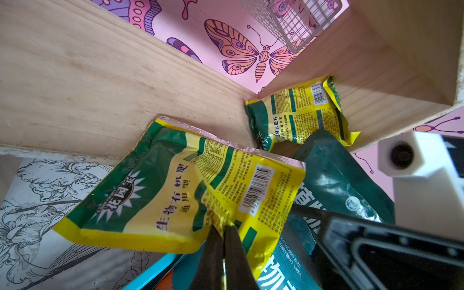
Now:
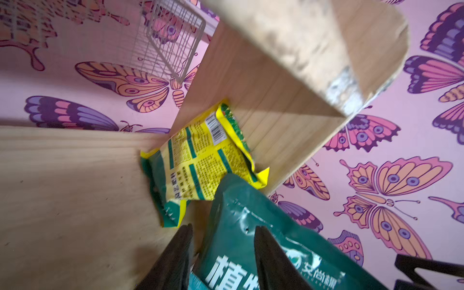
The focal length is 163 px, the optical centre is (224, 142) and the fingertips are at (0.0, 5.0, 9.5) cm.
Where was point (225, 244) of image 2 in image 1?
[305, 174]
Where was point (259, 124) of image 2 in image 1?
[360, 100]
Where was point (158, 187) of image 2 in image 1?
[260, 124]
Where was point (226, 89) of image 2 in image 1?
[334, 67]
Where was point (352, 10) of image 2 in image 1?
out of view
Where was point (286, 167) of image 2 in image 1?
[376, 135]
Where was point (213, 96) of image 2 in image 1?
[318, 71]
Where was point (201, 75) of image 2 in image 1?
[311, 51]
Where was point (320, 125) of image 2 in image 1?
[423, 108]
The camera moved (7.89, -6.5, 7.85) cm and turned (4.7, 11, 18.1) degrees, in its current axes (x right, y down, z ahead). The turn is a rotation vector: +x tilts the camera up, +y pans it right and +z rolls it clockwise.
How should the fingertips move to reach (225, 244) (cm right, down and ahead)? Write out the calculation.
Same point in image 1: (305, 174)
Lens distortion: small
Without the rotation = (305, 174) rotated by (-4.7, -11, -18.1) degrees = (278, 164)
Parallax in y = 164 − 244 = -80 px
Pixels from centre = 164 − 142 = 22 px
Depth = (focal length × move down − pixels from centre × move ahead) ÷ parallax = (163 × (-6.5) − 22 × 7.85) ÷ (-80) = (-1059.5 − 172.7) ÷ (-80) = -1232.2 ÷ (-80) = 15.4 cm
Right of the camera ≈ 0.1 cm
Down from the camera ≈ 9.1 cm
Offset = (right, down, depth) − fingertips = (0.1, 9.1, 15.4) − (0.0, 5.0, 9.5) = (0.1, 4.1, 5.9) cm
Between the fingers? no
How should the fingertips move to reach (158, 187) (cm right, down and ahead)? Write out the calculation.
Same point in image 1: (260, 124)
Lens distortion: small
Without the rotation = (260, 124) rotated by (-4.7, -11, -18.1) degrees = (223, 132)
Parallax in x = 223 − 158 = 65 px
Pixels from centre = 223 − 224 = -1 px
Depth = (focal length × move right − pixels from centre × move ahead) ÷ parallax = (163 × 7.89 − (-1) × 7.85) ÷ 65 = (1286.07 − (-7.85)) ÷ 65 = 1293.92 ÷ 65 = 19.9 cm
Right of the camera ≈ -8.1 cm
Down from the camera ≈ 5.2 cm
Offset = (right, down, depth) − fingertips = (-8.1, 5.2, 19.9) − (0.0, 5.0, 9.5) = (-8.1, 0.2, 10.4) cm
Between the fingers? no
